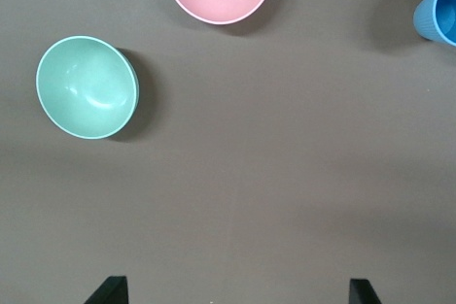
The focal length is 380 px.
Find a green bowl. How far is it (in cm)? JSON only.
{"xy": [86, 81], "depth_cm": 54.0}
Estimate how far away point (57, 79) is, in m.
0.510
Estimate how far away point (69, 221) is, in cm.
60.2
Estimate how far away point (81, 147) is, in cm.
57.2
